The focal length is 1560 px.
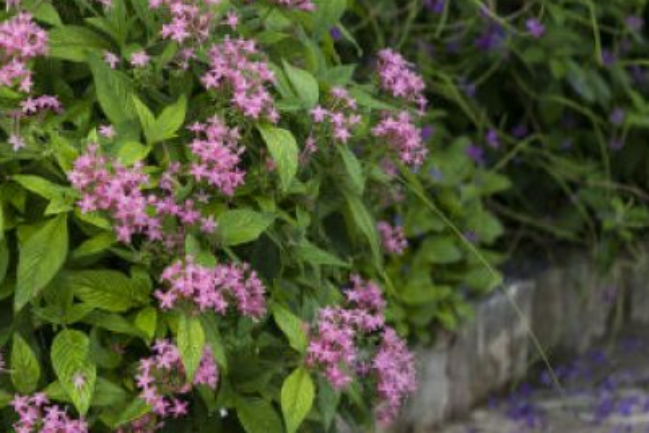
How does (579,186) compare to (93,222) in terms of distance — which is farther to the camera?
(579,186)

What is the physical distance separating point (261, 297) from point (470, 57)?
6.37 ft

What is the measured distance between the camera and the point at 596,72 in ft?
13.2

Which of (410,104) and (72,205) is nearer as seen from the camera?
(72,205)

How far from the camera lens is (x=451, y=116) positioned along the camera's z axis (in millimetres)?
4048

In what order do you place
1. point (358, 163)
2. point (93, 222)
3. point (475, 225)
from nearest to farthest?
point (93, 222)
point (358, 163)
point (475, 225)

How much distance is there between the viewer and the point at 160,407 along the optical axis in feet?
6.56

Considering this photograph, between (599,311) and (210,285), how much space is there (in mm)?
2776

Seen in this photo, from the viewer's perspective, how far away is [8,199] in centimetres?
200

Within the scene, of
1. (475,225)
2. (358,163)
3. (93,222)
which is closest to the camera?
(93,222)

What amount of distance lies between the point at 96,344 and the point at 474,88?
208 cm

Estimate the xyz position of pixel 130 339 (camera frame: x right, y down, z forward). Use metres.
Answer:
(-0.26, 0.16, 2.08)

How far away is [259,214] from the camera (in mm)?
2085

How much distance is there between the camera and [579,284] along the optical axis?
431 centimetres

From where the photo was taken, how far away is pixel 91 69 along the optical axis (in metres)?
2.09

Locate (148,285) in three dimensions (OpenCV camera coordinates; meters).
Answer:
(-0.23, 0.09, 2.03)

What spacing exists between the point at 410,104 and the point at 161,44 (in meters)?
0.57

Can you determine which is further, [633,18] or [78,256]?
[633,18]

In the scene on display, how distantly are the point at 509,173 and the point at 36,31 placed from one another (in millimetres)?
2395

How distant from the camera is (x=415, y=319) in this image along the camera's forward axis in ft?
12.0

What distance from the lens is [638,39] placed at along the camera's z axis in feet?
13.3

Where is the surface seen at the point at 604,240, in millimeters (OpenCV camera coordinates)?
(753, 63, 4229)

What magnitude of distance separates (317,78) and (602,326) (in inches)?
100
